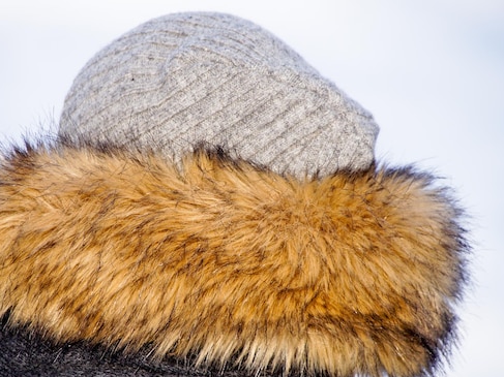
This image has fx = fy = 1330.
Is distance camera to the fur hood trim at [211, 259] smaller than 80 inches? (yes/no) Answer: yes
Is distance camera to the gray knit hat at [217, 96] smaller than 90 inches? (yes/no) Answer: yes
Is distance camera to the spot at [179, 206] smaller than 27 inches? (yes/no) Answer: no
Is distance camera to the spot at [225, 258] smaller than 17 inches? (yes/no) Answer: no
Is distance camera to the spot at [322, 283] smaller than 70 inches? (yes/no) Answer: yes
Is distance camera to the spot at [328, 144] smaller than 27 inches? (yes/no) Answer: no
